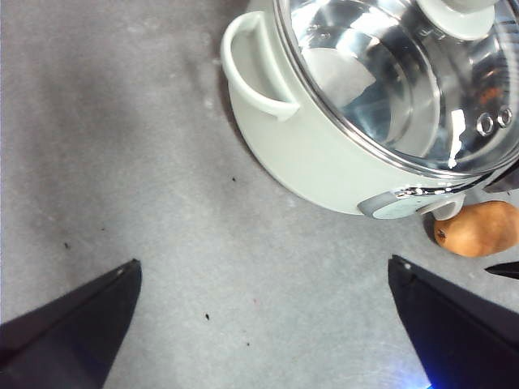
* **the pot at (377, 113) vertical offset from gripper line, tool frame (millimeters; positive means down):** -14
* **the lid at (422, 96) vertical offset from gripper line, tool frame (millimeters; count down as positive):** -33
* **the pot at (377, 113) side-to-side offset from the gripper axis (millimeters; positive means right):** 121
